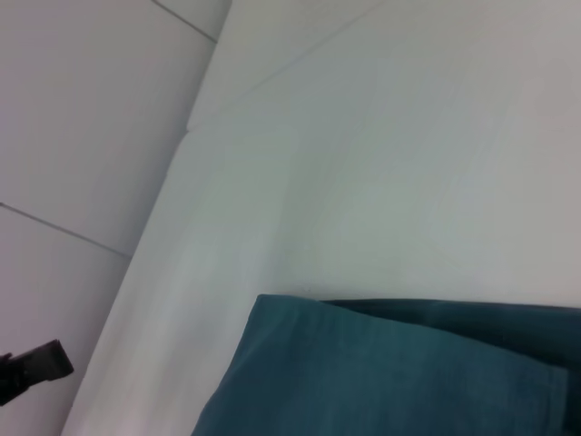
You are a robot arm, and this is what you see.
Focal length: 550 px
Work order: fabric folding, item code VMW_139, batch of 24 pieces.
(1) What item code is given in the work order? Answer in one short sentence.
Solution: The item code is VMW_139.
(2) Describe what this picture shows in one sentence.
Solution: A dark teal piece of fabric lies on a smooth white surface, with a pale grey panelled or tiled area at the left and part of a black object at the left edge.
(3) Depth reading at the point at pixel (391, 372), in inches?
Solution: around 10 inches
(4) From where the camera sits, does point (58, 224) lie nearer than point (456, 260)?
Solution: nope
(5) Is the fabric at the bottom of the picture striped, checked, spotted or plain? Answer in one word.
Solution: Plain
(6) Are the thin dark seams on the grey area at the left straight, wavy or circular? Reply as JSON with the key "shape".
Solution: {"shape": "straight"}
